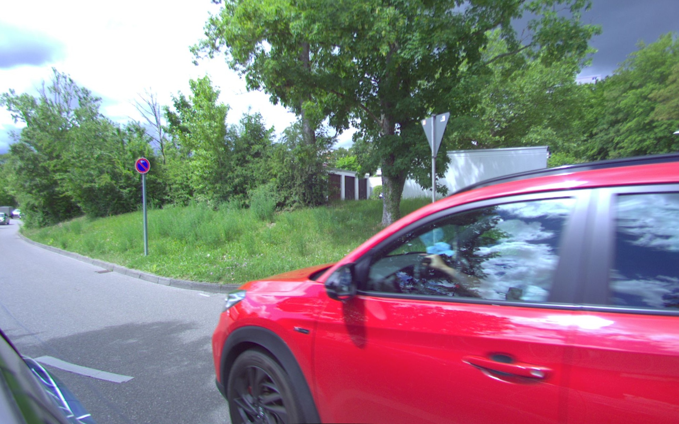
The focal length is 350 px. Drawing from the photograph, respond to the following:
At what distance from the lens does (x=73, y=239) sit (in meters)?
17.3

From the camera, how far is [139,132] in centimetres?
2385

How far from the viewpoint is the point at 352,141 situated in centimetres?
1291

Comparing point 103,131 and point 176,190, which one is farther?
point 103,131

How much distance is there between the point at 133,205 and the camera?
22.3 meters

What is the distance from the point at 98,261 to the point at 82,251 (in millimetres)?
3026

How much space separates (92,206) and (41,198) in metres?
6.21

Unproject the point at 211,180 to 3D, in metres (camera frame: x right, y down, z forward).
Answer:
(-5.89, -1.43, 16.96)

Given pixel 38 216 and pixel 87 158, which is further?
pixel 38 216

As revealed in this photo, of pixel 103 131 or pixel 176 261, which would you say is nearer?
pixel 176 261

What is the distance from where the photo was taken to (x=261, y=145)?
17468mm

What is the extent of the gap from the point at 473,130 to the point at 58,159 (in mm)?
29706

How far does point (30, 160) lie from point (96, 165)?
804 cm

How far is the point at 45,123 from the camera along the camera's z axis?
70.9 feet

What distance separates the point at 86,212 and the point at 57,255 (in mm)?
10713

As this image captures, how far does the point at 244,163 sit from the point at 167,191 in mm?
8578

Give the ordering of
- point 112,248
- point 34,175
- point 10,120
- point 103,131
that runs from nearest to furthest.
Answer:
1. point 112,248
2. point 103,131
3. point 34,175
4. point 10,120

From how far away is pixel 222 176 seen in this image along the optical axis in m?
16.9

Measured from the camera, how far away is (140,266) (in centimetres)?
917

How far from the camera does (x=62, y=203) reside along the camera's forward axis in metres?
26.3

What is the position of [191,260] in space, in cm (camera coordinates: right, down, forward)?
(-364, 124, 898)

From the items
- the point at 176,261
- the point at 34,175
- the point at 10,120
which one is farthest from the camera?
the point at 10,120

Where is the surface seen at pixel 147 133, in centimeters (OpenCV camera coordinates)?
(-1291, -519, 2436)
